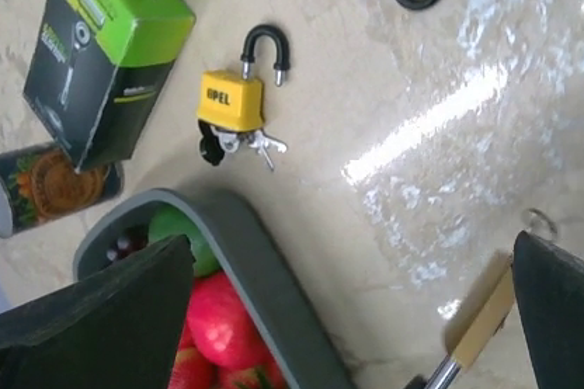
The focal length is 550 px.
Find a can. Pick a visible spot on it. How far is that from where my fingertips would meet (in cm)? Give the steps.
Where the fingertips would meet: at (349, 246), depth ≈ 14.9 cm
Can: at (27, 188), depth ≈ 47.2 cm
Ahead = object depth − fingertip depth = 47.2 − 14.9 = 32.3 cm
Right of the fingertips ≈ -28.1 cm
Down from the fingertips ≈ -1.0 cm
Straight-line distance = √(ahead² + right² + down²) = √(32.3² + (-28.1)² + (-1.0)²) = 42.8 cm
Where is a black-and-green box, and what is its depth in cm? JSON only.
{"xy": [114, 31], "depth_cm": 39.9}
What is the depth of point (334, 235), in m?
0.407
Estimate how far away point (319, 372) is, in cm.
40.7
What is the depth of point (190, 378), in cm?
42.6
